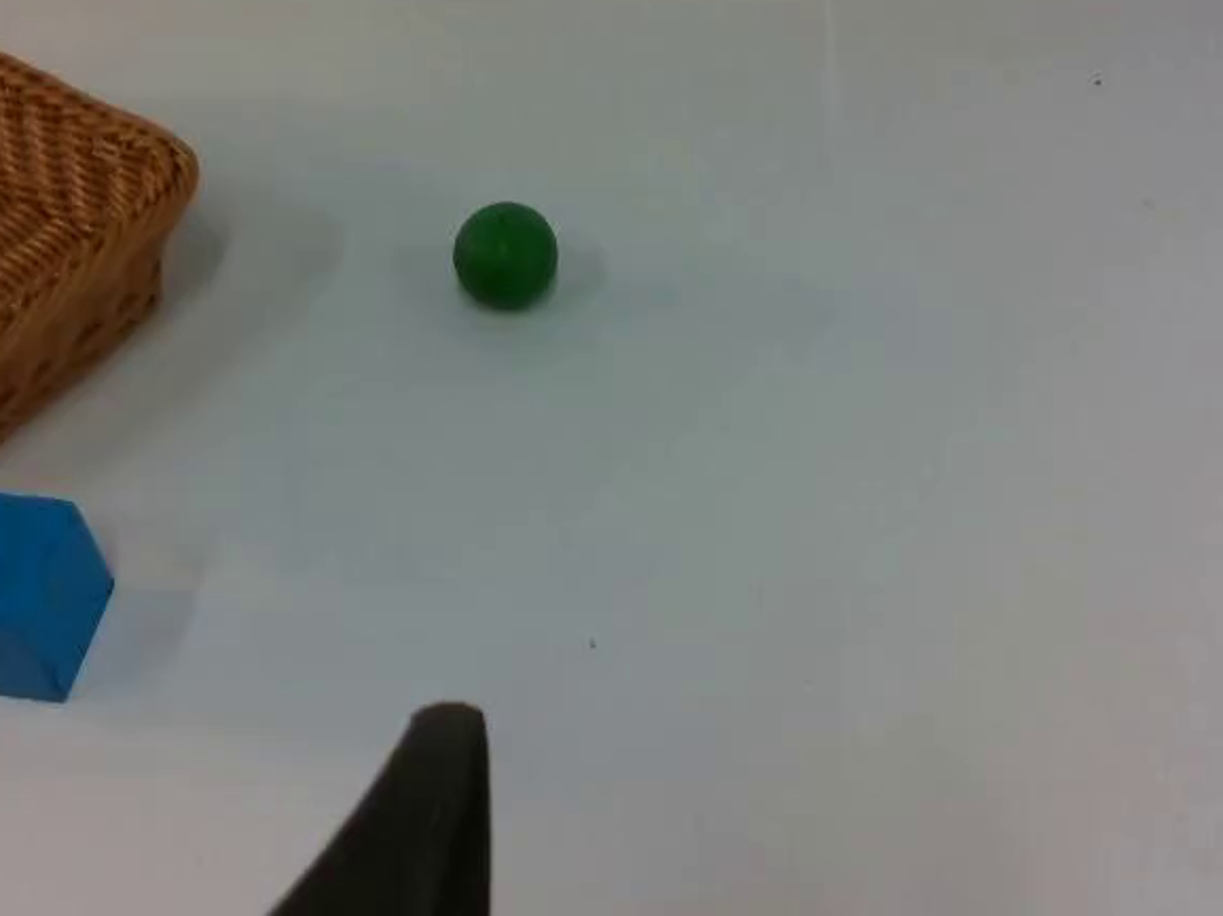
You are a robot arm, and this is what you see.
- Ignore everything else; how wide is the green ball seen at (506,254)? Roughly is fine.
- Just about 4 centimeters.
